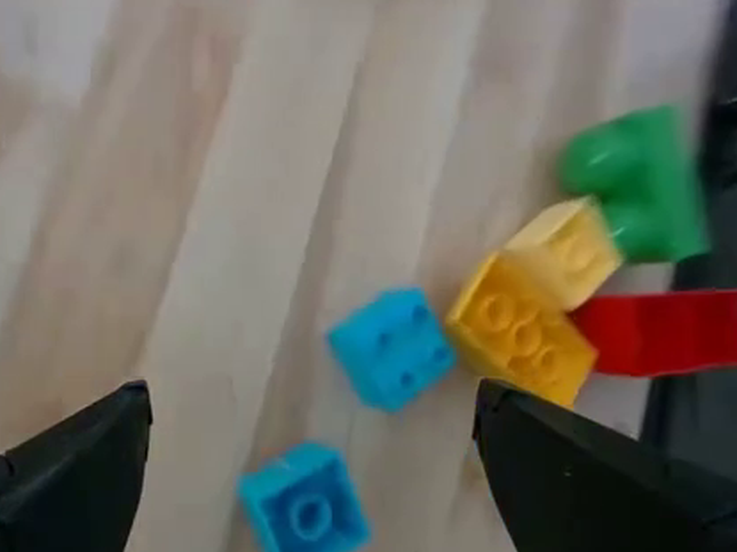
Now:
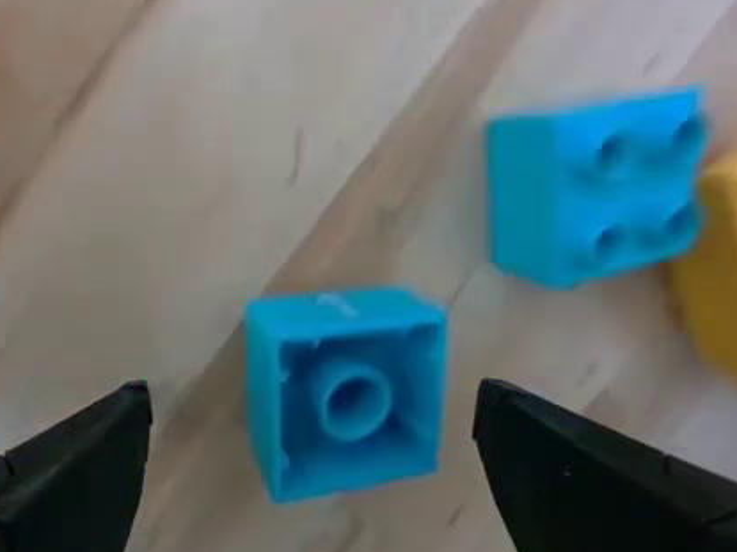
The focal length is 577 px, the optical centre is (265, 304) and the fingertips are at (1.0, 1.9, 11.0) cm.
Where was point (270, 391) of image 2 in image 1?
[264, 528]
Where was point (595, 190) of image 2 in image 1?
[387, 357]
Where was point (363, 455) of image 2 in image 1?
[329, 546]
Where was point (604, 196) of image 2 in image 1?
[392, 358]
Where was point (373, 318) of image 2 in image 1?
[303, 467]
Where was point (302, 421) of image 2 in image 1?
[288, 538]
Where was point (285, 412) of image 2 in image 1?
[276, 537]
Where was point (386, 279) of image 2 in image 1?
[307, 438]
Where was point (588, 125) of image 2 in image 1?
[370, 322]
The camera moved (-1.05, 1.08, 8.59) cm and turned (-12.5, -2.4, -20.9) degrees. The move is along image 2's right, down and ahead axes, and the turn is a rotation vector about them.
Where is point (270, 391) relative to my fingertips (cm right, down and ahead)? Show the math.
In image 1: (264, 528)
Lens distortion: small
With the camera's turn undone = (264, 528) rotated by (12.5, 2.4, 20.9) degrees = (234, 385)
Disparity in x = 234 − 270 = -36 px
Pixels from centre = 234 − 265 = -31 px
Depth = (focal length × move right − pixels from centre × move ahead) ÷ disparity = (577 × (-1.05) − (-31) × 8.59) ÷ (-36) = (-605.85 − (-266.29)) ÷ (-36) = -339.56 ÷ (-36) = 9.4 cm
Right of the camera = (x − centre x) × depth ÷ focal length = (270 − 265) × 9.4 ÷ 577 = 0.1 cm
Down from the camera = (y − centre y) × depth ÷ focal length = (391 − 304) × 9.4 ÷ 577 = 1.4 cm
Offset = (right, down, depth) − fingertips = (0.1, 1.4, 9.4) − (1.0, 1.9, 11.0) = (-0.9, -0.5, -1.6) cm
If I closed now, would that point be between the fingertips? yes
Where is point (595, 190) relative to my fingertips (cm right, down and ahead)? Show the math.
In image 1: (387, 357)
Lens distortion: small
With the camera's turn undone = (387, 357) rotated by (12.5, 2.4, 20.9) degrees = (407, 278)
Disparity in x = 407 − 595 = -188 px
Pixels from centre = 407 − 265 = 142 px
Depth = (focal length × move right − pixels from centre × move ahead) ÷ disparity = (577 × (-1.05) − 142 × 8.59) ÷ (-188) = (-605.85 − 1219.78) ÷ (-188) = -1825.63 ÷ (-188) = 9.7 cm
Right of the camera = (x − centre x) × depth ÷ focal length = (595 − 265) × 9.7 ÷ 577 = 5.5 cm
Down from the camera = (y − centre y) × depth ÷ focal length = (190 − 304) × 9.7 ÷ 577 = -1.9 cm
Offset = (right, down, depth) − fingertips = (5.5, -1.9, 9.7) − (1.0, 1.9, 11.0) = (4.5, -3.8, -1.3) cm
If I closed now, would that point be between the fingertips? no
